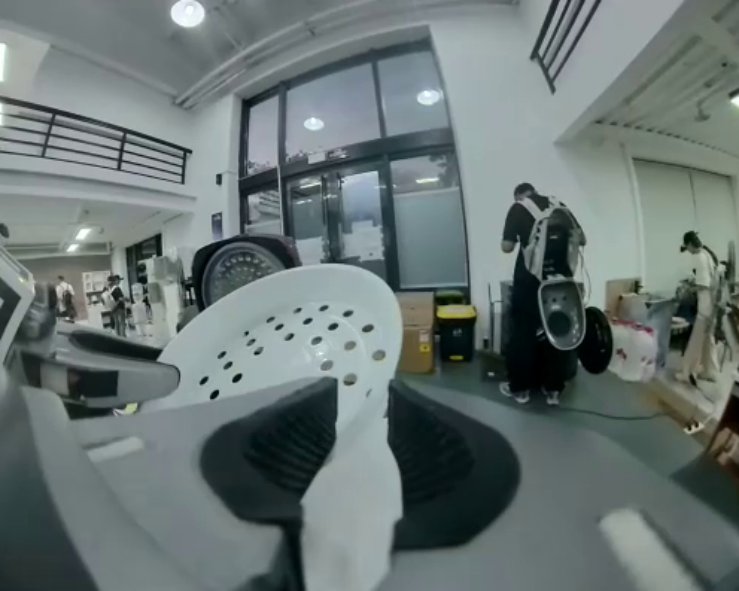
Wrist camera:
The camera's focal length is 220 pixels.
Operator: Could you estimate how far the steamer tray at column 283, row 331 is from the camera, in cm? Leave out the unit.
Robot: 18.0
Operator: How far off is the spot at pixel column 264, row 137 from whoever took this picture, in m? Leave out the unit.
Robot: 3.005
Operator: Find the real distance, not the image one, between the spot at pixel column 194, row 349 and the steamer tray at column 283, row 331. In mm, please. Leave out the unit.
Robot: 78
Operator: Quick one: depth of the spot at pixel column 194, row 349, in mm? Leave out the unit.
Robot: 157
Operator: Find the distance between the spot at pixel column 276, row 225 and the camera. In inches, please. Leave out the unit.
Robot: 126.7
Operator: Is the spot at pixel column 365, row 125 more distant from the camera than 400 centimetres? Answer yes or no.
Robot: No.
